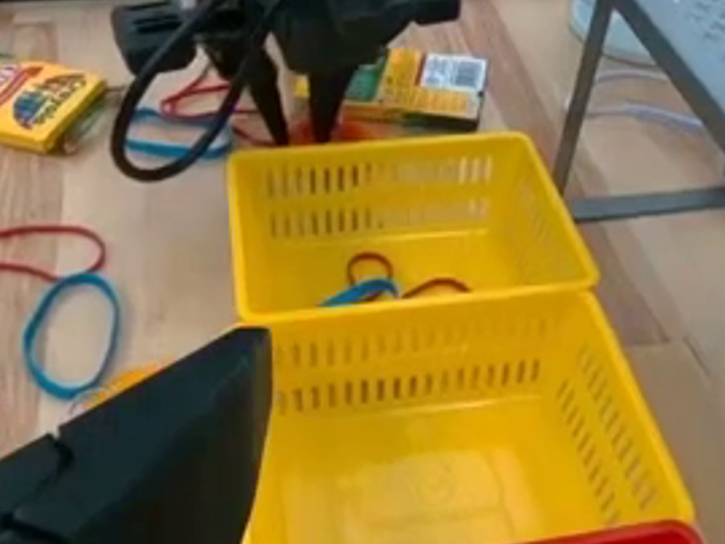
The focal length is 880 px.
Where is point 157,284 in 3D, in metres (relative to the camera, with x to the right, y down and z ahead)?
(-0.101, 0.005, 0.445)

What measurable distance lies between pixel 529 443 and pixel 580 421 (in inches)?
1.02

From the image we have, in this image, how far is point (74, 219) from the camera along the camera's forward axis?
0.476m

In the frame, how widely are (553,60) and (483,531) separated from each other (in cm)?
36.6

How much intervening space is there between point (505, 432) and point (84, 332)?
20.0cm

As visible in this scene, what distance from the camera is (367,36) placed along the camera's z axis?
40.6 cm

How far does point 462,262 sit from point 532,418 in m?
0.101

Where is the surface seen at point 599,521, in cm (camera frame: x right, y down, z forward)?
(9.5, 9.9, 35.1)

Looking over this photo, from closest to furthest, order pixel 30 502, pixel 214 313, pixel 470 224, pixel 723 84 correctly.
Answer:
pixel 30 502, pixel 723 84, pixel 214 313, pixel 470 224

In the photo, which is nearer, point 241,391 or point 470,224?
point 241,391

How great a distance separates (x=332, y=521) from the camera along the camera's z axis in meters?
0.355

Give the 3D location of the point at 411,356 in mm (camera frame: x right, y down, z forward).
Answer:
(21, 35, 375)

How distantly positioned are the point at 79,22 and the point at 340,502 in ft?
1.355

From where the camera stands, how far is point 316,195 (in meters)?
0.445

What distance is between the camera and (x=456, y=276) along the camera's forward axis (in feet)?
1.485

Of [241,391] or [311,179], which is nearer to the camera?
[241,391]

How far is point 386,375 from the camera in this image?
37.9 cm

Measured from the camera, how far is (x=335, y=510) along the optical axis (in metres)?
0.359

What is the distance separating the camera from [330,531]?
0.353 m

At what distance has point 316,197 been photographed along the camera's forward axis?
44.6 cm

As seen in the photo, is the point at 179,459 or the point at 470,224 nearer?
the point at 179,459

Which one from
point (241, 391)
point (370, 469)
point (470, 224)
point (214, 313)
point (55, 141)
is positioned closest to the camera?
point (241, 391)

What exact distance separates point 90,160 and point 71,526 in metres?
0.475
